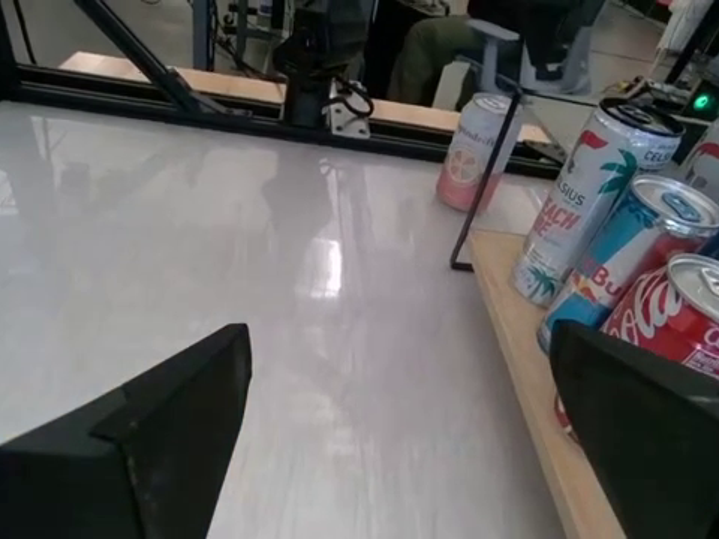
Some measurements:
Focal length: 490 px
> If a sideways scanning beam hits the red Coca-Cola can at pixel (697, 313) after the pink lemonade can at pixel (484, 111), is it travelling toward the left or right?
right
> If the arm adds an item to the right end of the row formed by the pink lemonade can at pixel (484, 111) and the red Coca-Cola can at pixel (697, 313), which one does it go next to, the red Coca-Cola can at pixel (697, 313) or the pink lemonade can at pixel (484, 111)?
the red Coca-Cola can
> Suppose a radar at the camera lens pinged once. Would the echo off the pink lemonade can at pixel (484, 111) arrive before the echo off the red Coca-Cola can at pixel (697, 313)?
no
> Would the red Coca-Cola can at pixel (697, 313) have a bigger row number than the pink lemonade can at pixel (484, 111) in an image array where row 0 is the top?
yes
